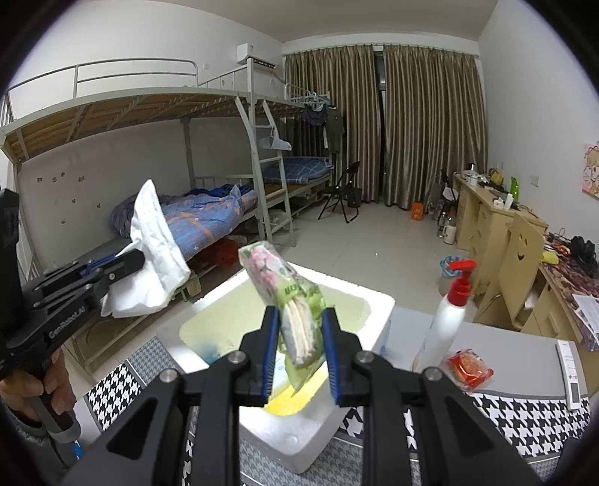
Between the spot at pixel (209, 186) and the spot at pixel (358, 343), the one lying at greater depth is the spot at pixel (209, 186).
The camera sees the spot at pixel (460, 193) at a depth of 2.20 metres.
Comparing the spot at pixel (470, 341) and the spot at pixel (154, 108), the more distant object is the spot at pixel (154, 108).
